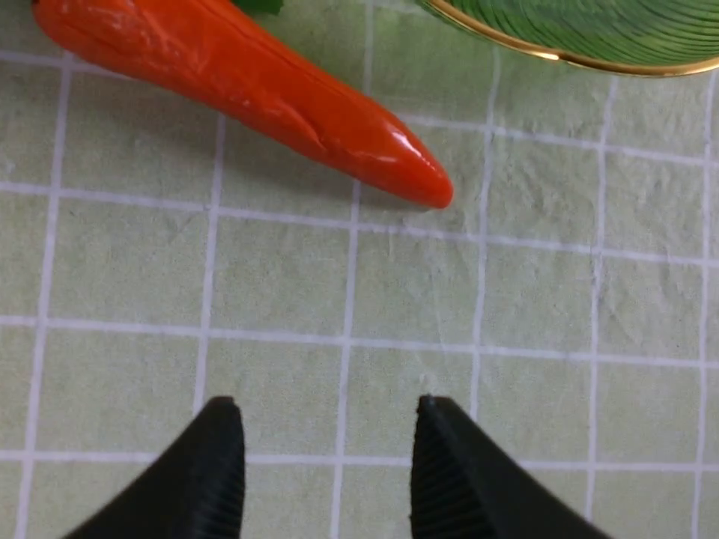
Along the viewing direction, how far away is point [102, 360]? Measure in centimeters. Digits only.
20.1

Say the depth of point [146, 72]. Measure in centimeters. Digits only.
19.1

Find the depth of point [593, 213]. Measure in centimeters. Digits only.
26.0

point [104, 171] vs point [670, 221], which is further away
point [670, 221]

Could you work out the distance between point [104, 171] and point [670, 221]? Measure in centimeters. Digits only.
20.9

